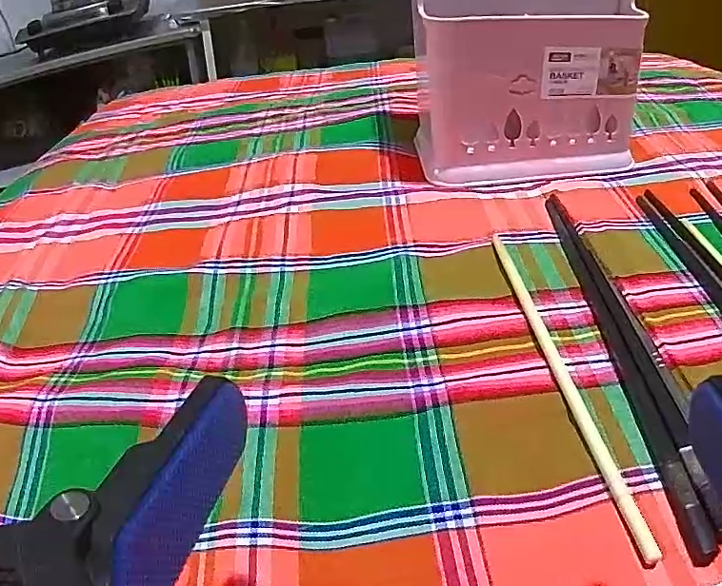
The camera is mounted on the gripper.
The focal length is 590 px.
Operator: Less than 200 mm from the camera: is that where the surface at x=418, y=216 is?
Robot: No.
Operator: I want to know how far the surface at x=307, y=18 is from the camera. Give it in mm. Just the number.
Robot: 1559
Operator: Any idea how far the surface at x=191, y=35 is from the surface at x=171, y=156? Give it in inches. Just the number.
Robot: 36.3
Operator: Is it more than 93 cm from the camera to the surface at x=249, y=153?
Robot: No.
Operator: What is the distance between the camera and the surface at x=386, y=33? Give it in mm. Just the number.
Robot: 1625
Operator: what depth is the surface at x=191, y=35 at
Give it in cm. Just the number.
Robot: 120.4
